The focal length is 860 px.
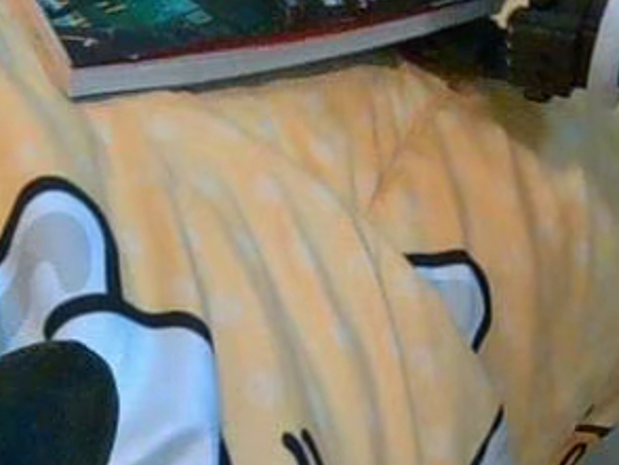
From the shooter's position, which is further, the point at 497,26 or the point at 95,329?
the point at 497,26

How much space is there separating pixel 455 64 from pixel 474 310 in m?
0.116

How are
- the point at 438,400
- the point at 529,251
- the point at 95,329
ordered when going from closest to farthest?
the point at 95,329, the point at 438,400, the point at 529,251

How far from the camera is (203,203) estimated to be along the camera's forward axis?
0.295m

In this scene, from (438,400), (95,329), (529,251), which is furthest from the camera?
(529,251)

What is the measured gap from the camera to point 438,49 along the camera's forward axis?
1.279ft

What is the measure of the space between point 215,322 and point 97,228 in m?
0.046

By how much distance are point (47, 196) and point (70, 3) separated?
9.8 cm

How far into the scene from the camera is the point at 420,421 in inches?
11.91

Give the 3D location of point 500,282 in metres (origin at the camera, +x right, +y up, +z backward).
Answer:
(0.079, -0.022, -0.358)

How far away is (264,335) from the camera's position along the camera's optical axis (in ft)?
0.884

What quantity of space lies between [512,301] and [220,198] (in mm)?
136

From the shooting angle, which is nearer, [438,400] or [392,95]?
[438,400]

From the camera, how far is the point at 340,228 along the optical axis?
31.4cm

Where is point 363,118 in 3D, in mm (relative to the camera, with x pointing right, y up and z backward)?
(22, 45, -359)

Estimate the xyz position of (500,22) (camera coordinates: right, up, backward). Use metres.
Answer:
(0.085, 0.092, -0.396)

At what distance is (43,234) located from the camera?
25.4 centimetres

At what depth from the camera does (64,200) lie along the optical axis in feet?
0.868

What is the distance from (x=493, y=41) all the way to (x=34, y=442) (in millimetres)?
338

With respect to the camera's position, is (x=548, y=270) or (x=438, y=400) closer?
(x=438, y=400)

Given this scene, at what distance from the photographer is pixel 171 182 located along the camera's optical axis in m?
0.295

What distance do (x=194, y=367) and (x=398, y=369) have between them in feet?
0.279

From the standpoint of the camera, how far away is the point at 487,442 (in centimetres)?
33.1
